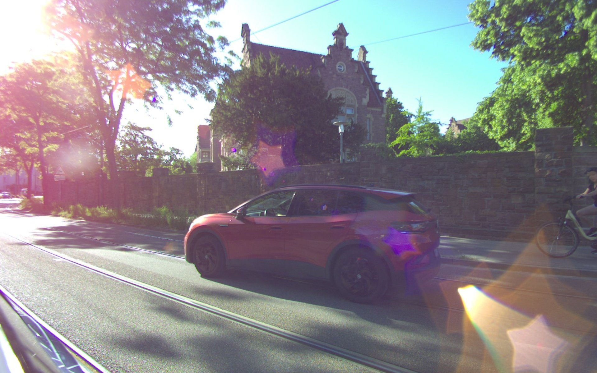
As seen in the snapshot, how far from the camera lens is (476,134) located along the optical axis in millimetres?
66377

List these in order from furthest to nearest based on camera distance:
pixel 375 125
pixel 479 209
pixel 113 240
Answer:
pixel 375 125 > pixel 113 240 > pixel 479 209

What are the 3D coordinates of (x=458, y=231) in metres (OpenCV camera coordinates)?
(1.94, 0.53, 3.65)

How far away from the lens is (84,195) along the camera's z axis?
27.1 meters

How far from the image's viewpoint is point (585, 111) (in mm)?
16520

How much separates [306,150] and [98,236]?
11.7m

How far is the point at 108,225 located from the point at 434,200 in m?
15.3

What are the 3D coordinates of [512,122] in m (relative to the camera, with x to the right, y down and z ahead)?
(10.13, -2.81, 14.34)

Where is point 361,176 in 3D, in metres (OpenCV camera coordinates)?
(2.32, -0.30, 10.57)

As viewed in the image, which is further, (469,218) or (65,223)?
(65,223)

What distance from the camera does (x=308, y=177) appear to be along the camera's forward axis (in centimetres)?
1211

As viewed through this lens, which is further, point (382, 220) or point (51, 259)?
point (51, 259)

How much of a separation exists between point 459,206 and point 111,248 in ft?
28.3

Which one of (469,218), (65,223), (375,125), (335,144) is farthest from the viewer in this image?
(375,125)

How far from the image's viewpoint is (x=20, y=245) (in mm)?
8853

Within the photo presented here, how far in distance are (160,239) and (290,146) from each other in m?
10.4

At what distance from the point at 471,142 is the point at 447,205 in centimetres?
7460

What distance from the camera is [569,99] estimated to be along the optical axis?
1498cm

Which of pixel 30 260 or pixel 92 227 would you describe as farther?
pixel 92 227

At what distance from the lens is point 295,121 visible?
18.8m

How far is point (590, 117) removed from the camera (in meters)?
14.0

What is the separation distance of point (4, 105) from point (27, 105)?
12.6ft

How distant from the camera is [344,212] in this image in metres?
4.40
